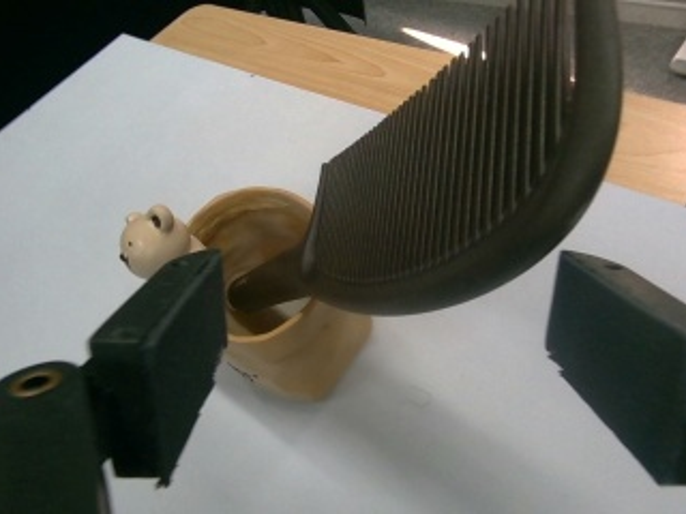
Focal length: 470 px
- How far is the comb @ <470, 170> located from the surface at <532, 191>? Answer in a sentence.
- They're about 1.7cm apart.
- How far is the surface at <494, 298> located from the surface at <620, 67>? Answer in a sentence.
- They're about 18.3cm apart.
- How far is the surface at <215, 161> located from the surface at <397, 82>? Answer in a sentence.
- They're about 16.0cm apart.
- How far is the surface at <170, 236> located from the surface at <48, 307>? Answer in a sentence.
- They're about 18.8cm apart.
